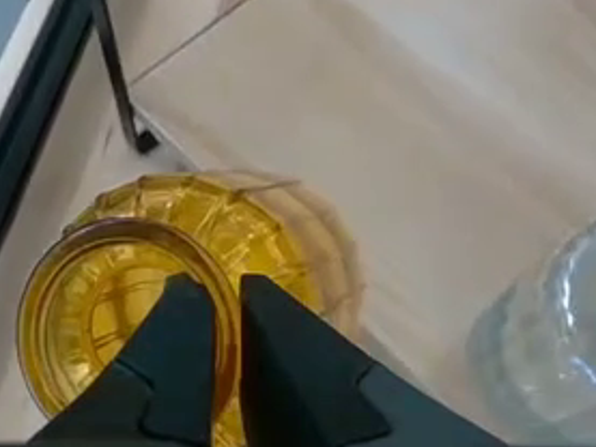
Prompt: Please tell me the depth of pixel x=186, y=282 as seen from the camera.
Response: 4.0 inches

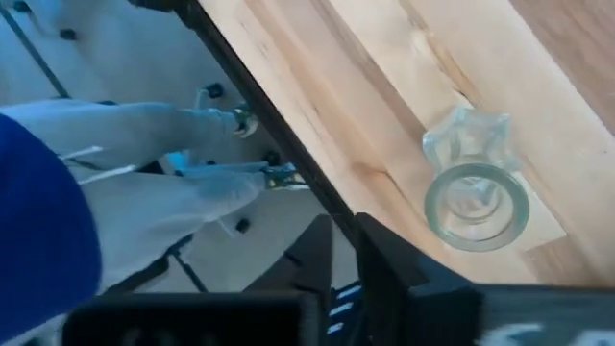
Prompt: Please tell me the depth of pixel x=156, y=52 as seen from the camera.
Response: 57.9 inches

